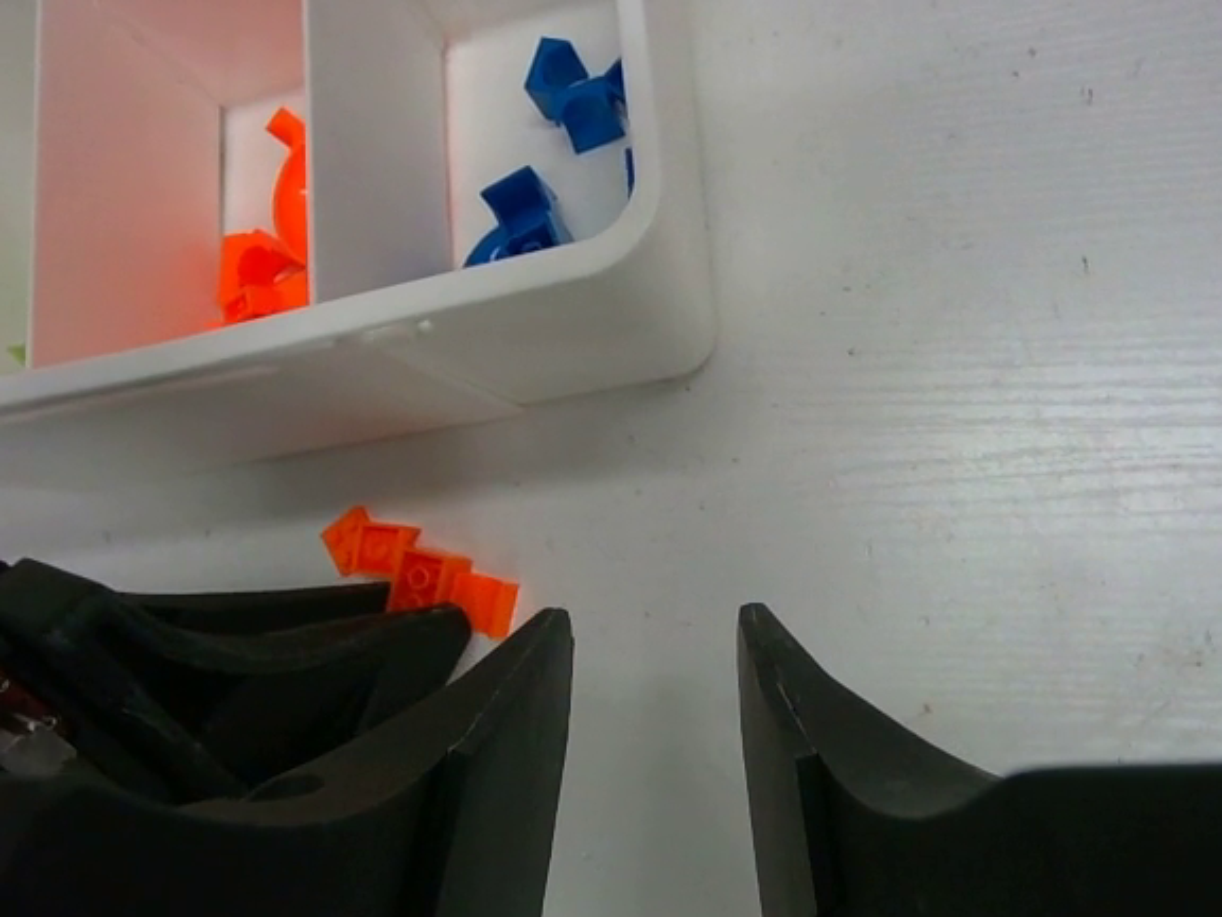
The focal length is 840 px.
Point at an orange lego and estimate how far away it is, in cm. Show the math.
Location: (342, 535)
Opposite edges: (334, 561), (352, 508)
Apparent span = sqrt((352 - 334)**2 + (561 - 508)**2) = 56 px
True span ~ 1.7 cm
Distance from the camera = focal length * true span / apparent span = 840 * 1.7 / 56 = 25.5 cm
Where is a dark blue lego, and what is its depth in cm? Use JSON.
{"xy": [520, 200], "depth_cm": 22.8}
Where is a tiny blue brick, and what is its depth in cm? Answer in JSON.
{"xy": [554, 68], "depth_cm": 23.6}
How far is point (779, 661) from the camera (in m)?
0.111
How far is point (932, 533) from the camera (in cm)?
20.9
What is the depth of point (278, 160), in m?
0.275
